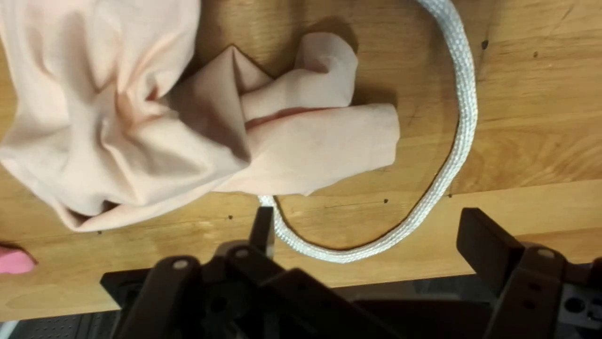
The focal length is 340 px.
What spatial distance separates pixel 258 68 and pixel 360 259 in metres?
0.261

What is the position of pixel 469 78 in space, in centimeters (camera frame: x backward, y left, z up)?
(-25.8, -12.5, 7.0)

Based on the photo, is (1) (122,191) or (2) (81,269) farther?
(2) (81,269)

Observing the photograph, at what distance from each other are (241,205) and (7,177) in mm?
210

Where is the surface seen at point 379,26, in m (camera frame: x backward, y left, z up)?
(-0.242, -0.054, 0.102)

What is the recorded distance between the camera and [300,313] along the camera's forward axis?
8.2 cm

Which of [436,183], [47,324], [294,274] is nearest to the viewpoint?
[294,274]

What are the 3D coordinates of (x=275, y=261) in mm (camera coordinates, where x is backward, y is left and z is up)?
(-406, 32, -105)

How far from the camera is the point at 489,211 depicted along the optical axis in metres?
0.369

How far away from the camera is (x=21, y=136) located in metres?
0.189

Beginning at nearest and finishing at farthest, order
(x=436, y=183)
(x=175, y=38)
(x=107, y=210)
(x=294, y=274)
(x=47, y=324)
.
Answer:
(x=294, y=274) < (x=175, y=38) < (x=107, y=210) < (x=436, y=183) < (x=47, y=324)

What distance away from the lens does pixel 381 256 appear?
1.352 feet

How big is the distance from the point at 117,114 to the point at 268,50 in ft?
0.375

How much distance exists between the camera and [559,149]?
0.319m

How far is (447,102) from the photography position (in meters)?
0.282

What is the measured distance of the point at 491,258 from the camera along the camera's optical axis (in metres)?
0.132

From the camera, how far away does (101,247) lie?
37.7cm

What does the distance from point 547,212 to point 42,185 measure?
45.1cm

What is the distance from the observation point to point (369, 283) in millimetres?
449

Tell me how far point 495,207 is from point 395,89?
19.2 cm

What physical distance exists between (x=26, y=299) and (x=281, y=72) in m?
0.439

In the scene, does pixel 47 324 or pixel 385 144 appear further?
pixel 47 324

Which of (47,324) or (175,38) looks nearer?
(175,38)
